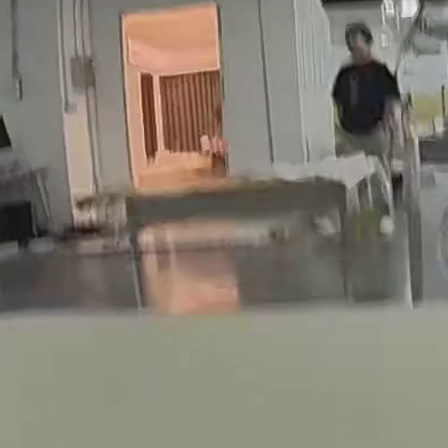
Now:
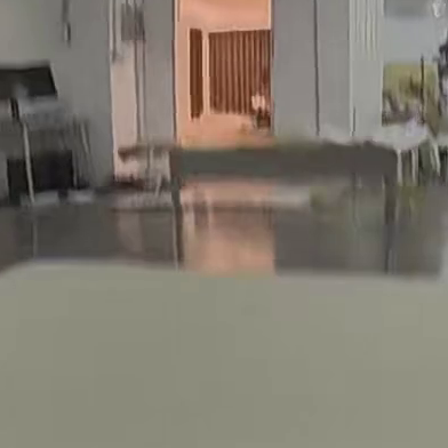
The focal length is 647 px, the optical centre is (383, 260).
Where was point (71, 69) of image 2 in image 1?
[24, 120]
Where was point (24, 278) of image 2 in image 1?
out of view
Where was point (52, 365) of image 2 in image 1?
[32, 416]
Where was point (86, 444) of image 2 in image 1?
out of view
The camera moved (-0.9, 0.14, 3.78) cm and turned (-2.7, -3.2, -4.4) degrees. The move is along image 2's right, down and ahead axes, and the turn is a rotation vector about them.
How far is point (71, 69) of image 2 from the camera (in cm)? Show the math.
In image 1: (24, 120)
Lens distortion: too large to triangulate
Depth ≈ 603.3 cm
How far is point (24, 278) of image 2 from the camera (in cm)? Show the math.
In image 1: out of view, so can't triangulate
Depth ≈ 100.8 cm
